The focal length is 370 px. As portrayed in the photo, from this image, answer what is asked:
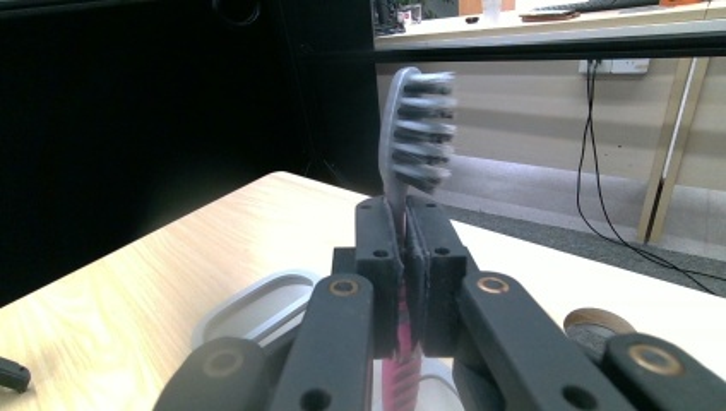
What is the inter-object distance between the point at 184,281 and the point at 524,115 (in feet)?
4.140

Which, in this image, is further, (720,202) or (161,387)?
(720,202)

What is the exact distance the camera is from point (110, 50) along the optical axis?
1.133 metres

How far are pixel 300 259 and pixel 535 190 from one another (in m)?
1.429

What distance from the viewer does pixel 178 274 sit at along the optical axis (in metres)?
0.452

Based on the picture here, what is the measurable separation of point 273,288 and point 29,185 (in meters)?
1.232

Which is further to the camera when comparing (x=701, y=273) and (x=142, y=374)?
(x=701, y=273)

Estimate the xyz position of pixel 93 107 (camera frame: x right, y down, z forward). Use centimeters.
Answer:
(-82.5, -30.0, 113.2)

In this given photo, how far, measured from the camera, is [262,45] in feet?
4.905

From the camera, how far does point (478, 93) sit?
1.408 m

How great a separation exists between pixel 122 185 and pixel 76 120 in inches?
9.29

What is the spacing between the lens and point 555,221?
1.460m

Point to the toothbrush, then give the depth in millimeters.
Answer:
(416,129), 91 millimeters

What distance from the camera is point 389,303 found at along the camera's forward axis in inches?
3.13

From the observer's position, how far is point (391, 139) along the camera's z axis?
0.096 metres

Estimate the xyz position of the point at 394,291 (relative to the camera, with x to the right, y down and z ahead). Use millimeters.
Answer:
(7, 18, 79)

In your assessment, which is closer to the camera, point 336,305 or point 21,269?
point 336,305

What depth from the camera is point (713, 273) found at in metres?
1.105
